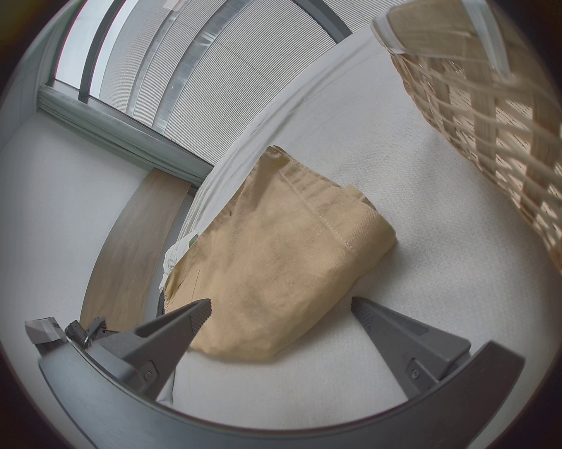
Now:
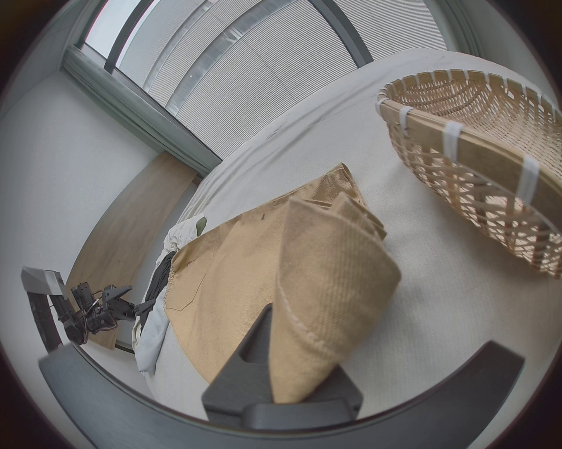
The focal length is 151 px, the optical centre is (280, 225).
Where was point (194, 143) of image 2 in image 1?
[182, 155]
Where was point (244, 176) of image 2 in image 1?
[229, 183]
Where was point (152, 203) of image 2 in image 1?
[150, 224]
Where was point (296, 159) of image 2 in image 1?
hidden
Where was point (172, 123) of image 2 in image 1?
[156, 138]
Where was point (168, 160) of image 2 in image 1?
[160, 177]
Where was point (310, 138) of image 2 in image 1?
[292, 126]
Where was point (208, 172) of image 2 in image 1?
[202, 182]
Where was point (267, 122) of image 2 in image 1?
[253, 118]
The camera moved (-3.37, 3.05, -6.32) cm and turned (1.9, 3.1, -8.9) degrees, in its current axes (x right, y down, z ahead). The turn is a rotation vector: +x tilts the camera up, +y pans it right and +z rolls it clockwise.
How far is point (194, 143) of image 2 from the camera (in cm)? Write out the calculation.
In image 1: (182, 155)
Lens distortion: too large to triangulate
Estimated depth ≈ 108.9 cm
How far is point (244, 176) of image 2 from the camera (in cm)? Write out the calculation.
In image 1: (229, 183)
Lens distortion: small
With the camera's turn undone = (229, 183) rotated by (-1.9, -3.1, 8.9) degrees = (227, 180)
Disparity in x = 227 − 244 = -17 px
Pixels from centre = 227 − 280 = -53 px
Depth = (focal length × move right − pixels from centre × move ahead) ÷ disparity = (151 × (-3.37) − (-53) × (-6.32)) ÷ (-17) = (-508.87 − 334.96) ÷ (-17) = -843.83 ÷ (-17) = 49.6 cm
